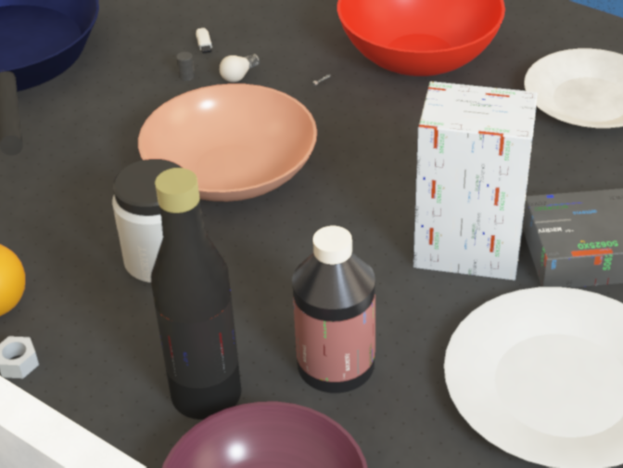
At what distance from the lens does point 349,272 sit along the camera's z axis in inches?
36.50

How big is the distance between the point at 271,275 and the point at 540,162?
319 mm

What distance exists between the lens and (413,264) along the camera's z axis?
1.109m

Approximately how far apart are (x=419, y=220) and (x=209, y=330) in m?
0.250

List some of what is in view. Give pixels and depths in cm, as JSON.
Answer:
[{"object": "bottle", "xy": [193, 304], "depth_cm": 88.8}, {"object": "box", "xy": [472, 178], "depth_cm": 101.9}]

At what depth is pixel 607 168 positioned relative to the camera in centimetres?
120.6

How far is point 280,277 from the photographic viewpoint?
1.102 meters

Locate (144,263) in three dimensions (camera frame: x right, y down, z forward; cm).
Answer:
(-15.3, 2.7, 107.9)

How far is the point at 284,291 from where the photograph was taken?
3.570 ft

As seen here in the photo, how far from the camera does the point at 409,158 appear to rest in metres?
1.229

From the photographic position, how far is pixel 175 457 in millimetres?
901

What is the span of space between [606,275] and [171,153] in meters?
0.461

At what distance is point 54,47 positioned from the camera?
140.0 centimetres

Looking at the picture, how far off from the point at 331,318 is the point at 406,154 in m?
0.346

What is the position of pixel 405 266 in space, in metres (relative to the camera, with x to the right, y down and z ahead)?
(0.089, 0.030, 1.108)

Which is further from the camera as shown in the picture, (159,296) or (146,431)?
(146,431)

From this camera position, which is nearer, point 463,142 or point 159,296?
point 159,296
